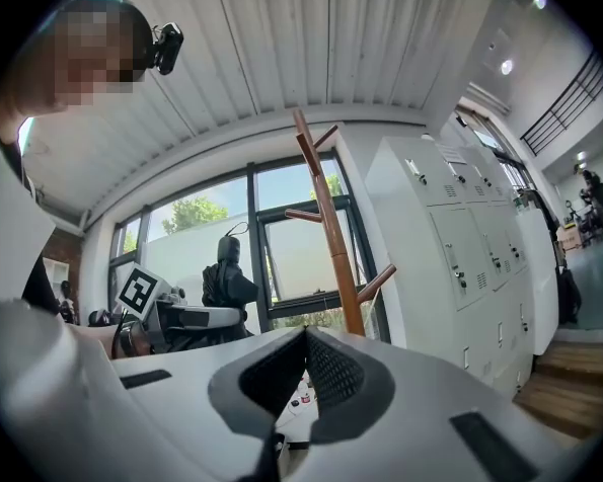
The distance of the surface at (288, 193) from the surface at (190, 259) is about four feet.
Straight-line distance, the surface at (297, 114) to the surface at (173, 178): six feet.
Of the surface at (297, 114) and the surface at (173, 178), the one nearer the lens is the surface at (297, 114).
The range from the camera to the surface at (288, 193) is five feet.
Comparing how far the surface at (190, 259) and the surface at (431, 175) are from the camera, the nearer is the surface at (431, 175).
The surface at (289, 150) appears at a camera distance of five feet.
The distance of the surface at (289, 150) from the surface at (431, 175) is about four feet.
